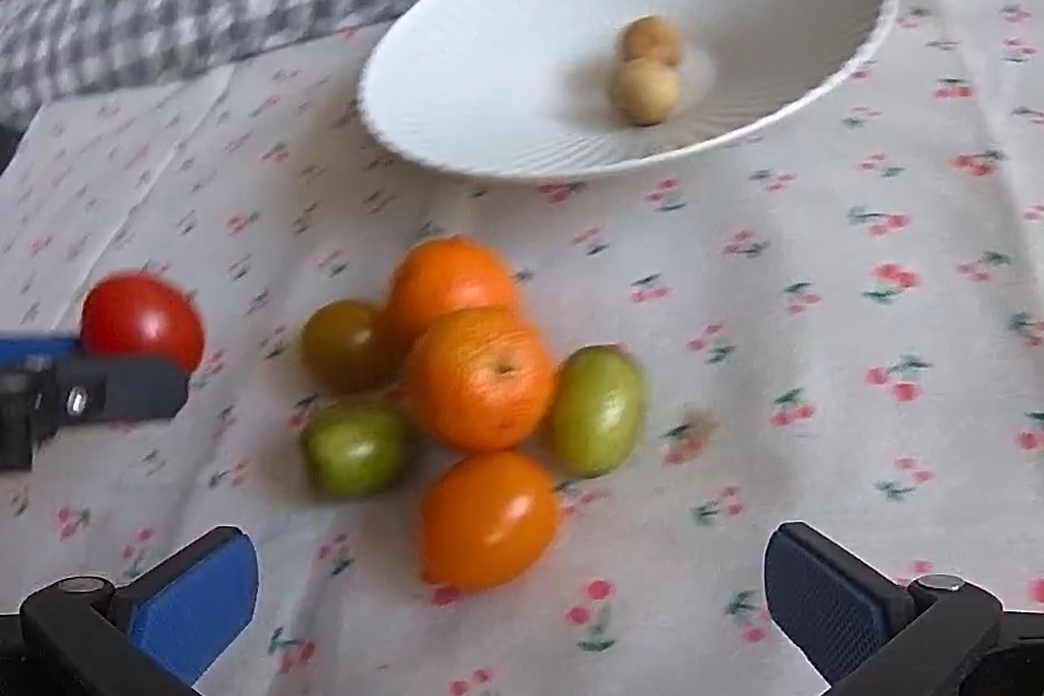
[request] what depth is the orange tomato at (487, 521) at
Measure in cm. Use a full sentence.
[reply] The orange tomato at (487, 521) sits 20 centimetres from the camera.
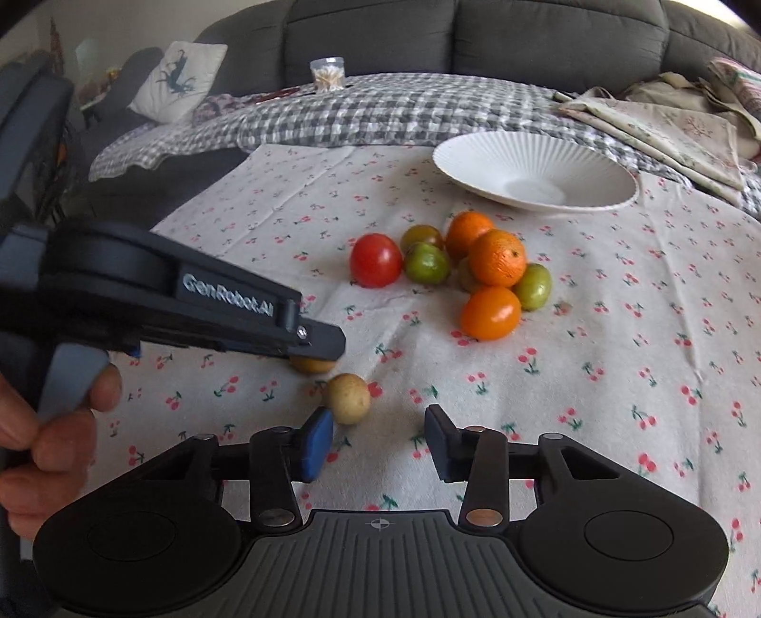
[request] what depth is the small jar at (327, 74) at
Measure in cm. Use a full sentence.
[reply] The small jar at (327, 74) sits 61 centimetres from the camera.
